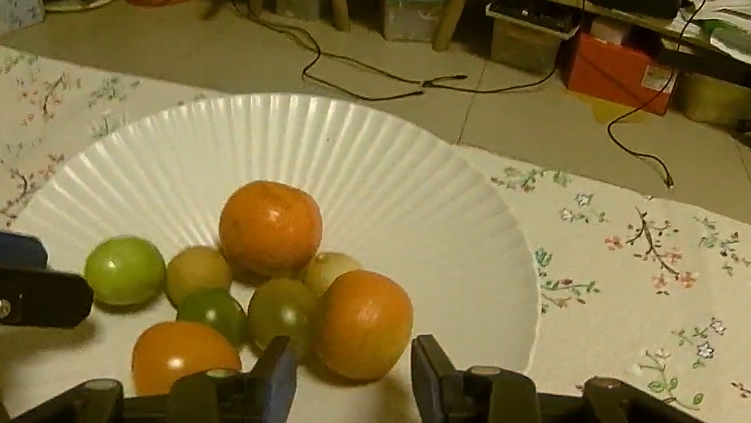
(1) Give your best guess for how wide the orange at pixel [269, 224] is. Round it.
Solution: 4 centimetres
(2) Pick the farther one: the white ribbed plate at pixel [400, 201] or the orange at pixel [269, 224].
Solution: The white ribbed plate
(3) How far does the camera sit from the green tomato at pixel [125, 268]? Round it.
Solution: 19 centimetres
